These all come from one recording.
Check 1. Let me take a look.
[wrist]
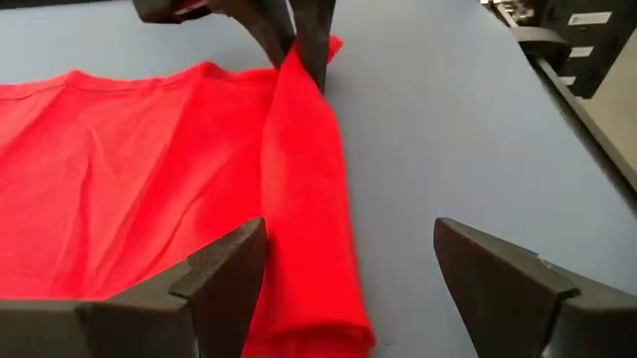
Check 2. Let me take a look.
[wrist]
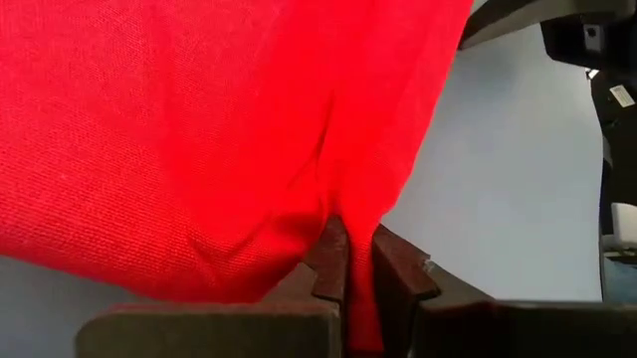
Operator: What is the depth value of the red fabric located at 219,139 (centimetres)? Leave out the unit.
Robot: 10.9
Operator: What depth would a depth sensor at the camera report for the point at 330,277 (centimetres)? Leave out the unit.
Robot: 6.6
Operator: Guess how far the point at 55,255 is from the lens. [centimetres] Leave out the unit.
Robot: 7.7
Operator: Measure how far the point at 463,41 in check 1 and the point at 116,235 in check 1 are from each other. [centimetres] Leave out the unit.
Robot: 28.1
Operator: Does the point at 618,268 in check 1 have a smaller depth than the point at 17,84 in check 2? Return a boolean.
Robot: false
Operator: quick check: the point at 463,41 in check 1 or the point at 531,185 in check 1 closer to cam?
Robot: point at 531,185 in check 1
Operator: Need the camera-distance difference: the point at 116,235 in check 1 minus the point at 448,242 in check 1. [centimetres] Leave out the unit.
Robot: 5.9
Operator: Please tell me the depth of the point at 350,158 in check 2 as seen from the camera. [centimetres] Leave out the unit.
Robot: 11.1
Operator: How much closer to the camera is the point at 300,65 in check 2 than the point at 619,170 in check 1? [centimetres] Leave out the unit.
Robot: 2.7
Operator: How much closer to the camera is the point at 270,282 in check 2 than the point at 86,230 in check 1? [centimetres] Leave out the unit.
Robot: 6.4
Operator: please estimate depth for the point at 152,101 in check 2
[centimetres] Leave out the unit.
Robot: 9.9
